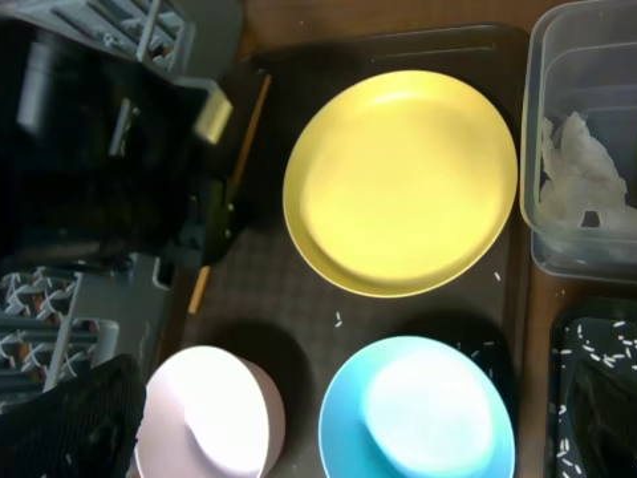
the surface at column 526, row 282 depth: 28.8 centimeters
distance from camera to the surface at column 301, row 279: 36.2 centimeters
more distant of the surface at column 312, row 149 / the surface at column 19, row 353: the surface at column 19, row 353
